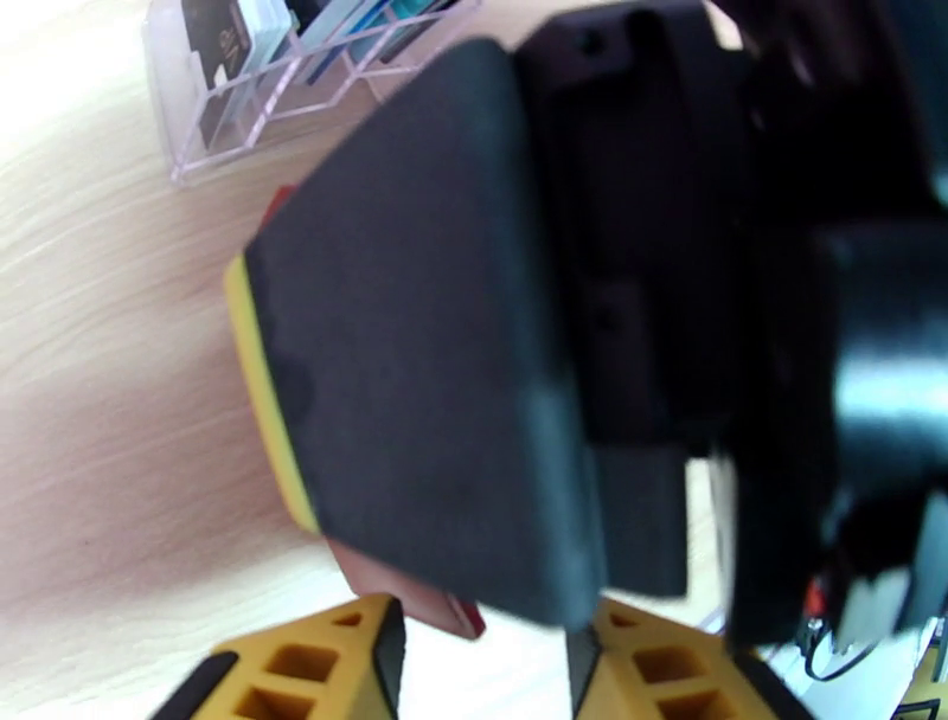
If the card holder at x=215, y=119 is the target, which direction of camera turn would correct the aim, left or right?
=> left
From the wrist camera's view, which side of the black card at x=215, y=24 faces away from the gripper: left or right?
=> left
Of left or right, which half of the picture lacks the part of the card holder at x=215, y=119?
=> right
